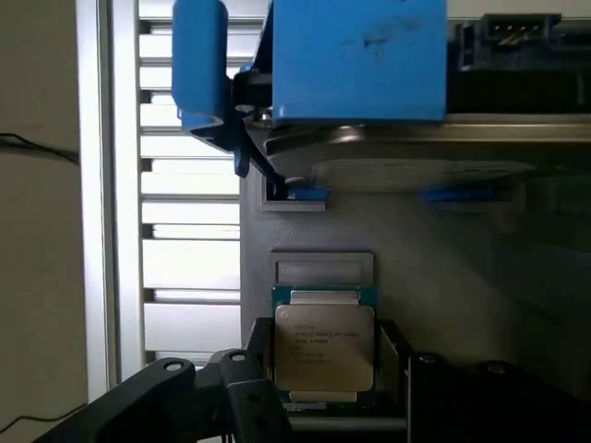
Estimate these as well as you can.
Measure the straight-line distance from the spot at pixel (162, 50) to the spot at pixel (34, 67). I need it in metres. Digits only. 1.100
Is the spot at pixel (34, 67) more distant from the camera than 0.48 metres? yep
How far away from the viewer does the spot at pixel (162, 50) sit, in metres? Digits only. 0.207
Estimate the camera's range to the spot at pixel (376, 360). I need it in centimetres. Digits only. 14.2
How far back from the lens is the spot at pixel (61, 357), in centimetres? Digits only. 107.0
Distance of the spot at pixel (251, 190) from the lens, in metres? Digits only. 0.204
